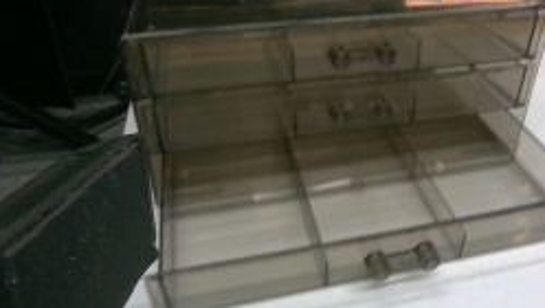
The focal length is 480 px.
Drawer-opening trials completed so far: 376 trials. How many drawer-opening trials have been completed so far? A total of 376 trials have been completed so far.
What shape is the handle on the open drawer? The handle is shaped like a small dumbbell, with a bar joining two rounded knobs.
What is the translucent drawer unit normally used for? It is normally used for storing and organising small items.
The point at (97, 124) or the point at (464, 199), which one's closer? point at (464, 199)
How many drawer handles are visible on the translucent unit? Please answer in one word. Three
